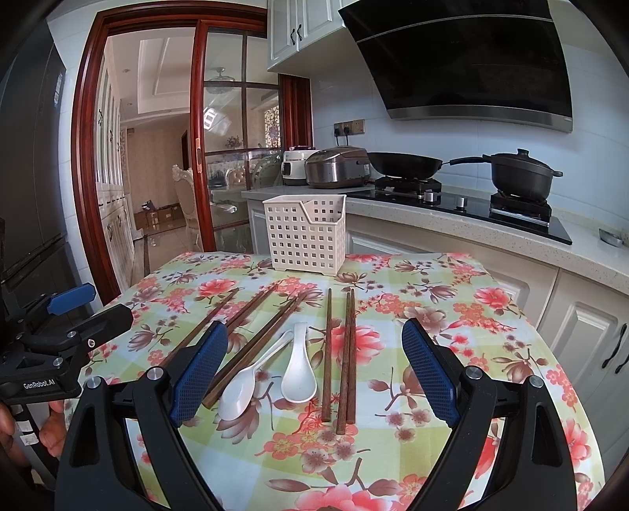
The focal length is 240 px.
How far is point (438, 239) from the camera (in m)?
0.560
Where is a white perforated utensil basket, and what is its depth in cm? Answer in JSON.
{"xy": [305, 236], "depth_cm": 45.4}
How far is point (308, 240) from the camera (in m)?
0.452
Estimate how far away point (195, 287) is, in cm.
44.5
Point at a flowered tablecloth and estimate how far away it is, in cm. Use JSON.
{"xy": [452, 315], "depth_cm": 32.0}
